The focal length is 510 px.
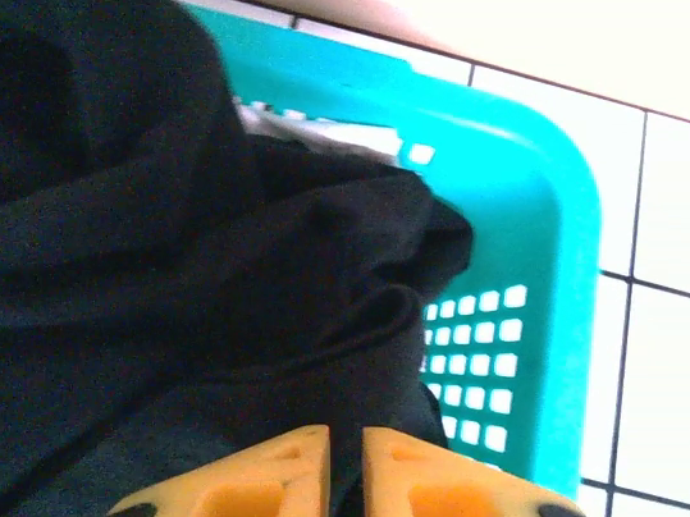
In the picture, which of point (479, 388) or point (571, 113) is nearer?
point (479, 388)

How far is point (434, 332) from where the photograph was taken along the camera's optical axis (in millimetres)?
202

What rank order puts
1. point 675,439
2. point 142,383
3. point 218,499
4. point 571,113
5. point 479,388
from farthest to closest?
1. point 571,113
2. point 675,439
3. point 479,388
4. point 142,383
5. point 218,499

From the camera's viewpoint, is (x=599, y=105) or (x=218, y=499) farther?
(x=599, y=105)

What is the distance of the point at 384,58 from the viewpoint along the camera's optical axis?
15.0 cm

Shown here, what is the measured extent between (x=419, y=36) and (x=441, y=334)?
0.164m

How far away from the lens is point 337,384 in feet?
0.312

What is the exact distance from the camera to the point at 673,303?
0.254 metres

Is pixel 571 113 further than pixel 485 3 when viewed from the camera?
Yes

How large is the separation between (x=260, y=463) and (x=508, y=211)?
0.383ft

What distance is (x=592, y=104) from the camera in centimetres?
27.8

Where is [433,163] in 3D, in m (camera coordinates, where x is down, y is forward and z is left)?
(-0.031, 0.165, -0.029)

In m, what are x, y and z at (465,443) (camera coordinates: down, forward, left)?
(0.059, 0.161, -0.039)

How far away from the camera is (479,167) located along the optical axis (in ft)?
0.523

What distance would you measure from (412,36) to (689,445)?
0.801 feet

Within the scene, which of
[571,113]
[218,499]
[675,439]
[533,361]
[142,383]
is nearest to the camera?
[218,499]

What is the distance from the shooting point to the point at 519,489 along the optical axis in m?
0.068

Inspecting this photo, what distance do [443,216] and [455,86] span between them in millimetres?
42

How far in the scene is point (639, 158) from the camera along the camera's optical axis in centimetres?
27.2

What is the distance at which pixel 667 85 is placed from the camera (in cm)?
26.2

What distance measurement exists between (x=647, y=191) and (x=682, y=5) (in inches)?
3.52

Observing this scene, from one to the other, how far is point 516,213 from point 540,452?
71 mm

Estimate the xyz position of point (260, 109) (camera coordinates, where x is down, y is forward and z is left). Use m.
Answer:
(-0.045, 0.152, 0.025)
